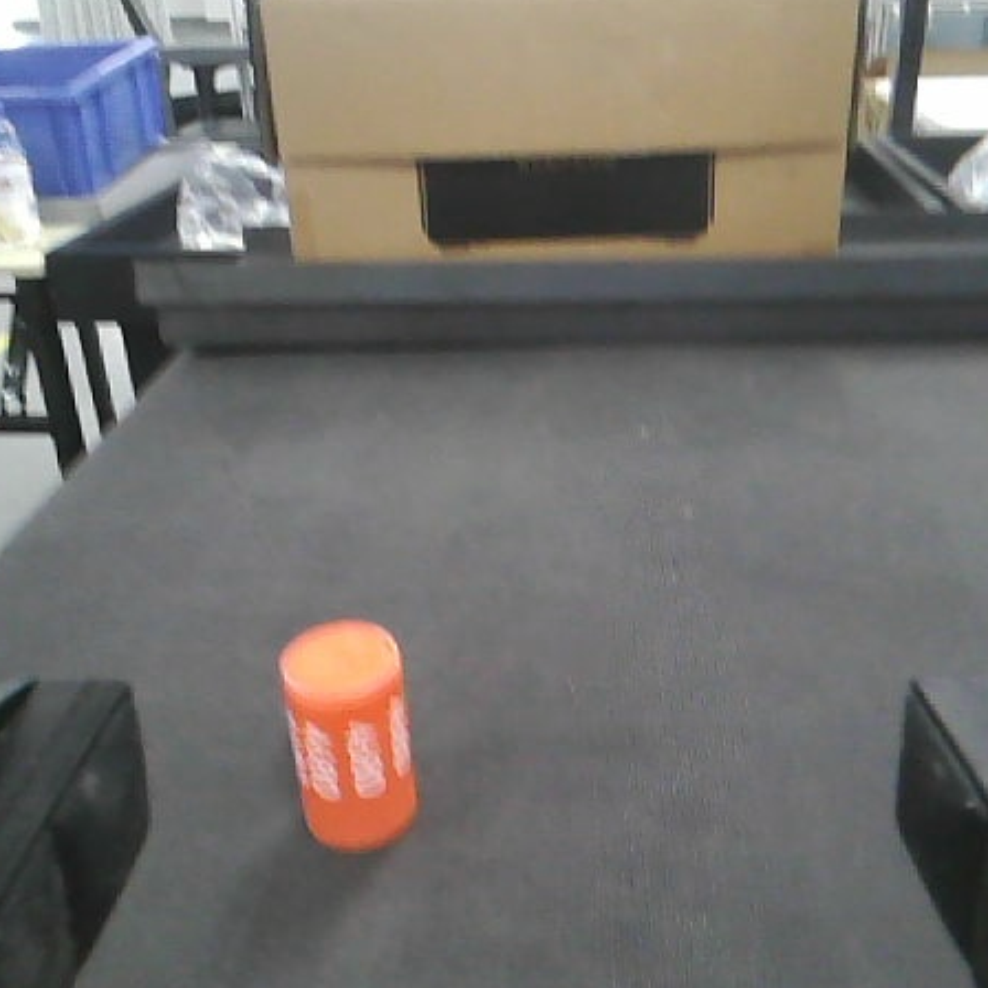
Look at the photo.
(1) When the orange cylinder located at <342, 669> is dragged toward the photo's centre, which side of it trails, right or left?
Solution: left
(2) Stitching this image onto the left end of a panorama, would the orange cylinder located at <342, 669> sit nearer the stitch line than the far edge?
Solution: no
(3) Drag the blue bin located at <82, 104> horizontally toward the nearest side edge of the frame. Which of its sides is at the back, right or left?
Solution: right
